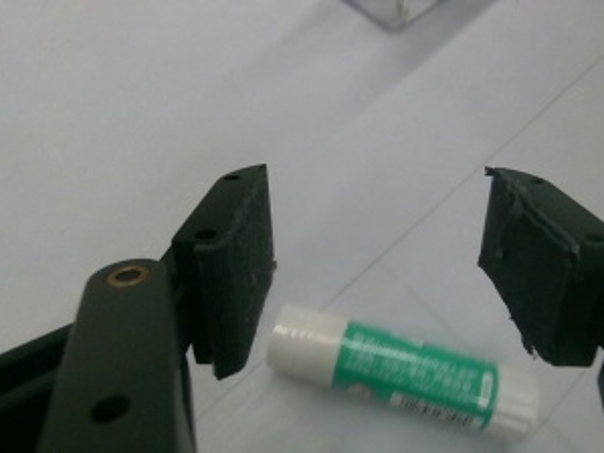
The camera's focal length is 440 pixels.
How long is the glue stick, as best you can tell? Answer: About 9.7 centimetres
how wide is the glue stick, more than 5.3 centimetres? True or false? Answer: False
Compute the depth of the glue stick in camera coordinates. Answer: About 15.8 centimetres
